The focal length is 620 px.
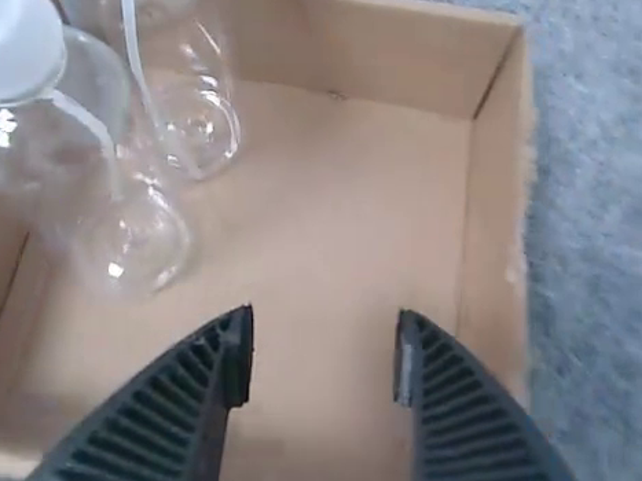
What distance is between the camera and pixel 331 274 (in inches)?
8.65

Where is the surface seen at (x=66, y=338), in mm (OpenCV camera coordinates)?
(-83, 32, 204)

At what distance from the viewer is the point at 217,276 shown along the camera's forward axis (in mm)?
216

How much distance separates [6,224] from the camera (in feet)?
0.663

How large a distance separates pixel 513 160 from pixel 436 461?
119mm

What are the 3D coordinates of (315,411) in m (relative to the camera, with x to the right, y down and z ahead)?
(-0.002, 0.055, 0.202)

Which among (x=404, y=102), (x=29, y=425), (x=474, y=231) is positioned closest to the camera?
(x=29, y=425)

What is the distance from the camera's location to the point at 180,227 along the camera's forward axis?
22.2cm

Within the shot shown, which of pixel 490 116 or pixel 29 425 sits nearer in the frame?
pixel 29 425

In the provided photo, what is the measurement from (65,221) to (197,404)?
14.5 centimetres

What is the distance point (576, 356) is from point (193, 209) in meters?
0.144

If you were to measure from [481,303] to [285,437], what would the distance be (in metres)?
0.075

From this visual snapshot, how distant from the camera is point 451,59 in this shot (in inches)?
8.52

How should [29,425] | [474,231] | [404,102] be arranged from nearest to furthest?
1. [29,425]
2. [474,231]
3. [404,102]

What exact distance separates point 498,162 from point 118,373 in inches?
5.54

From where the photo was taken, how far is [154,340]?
0.207 m

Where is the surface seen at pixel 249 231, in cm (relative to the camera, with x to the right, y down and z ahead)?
(-2.6, -0.3, 22.3)

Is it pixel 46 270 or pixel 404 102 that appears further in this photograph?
pixel 404 102

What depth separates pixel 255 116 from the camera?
23.9 centimetres

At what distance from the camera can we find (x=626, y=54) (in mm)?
262

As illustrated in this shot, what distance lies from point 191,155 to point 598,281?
0.512 ft

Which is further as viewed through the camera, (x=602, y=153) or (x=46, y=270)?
(x=602, y=153)

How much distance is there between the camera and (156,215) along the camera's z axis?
22.3 cm
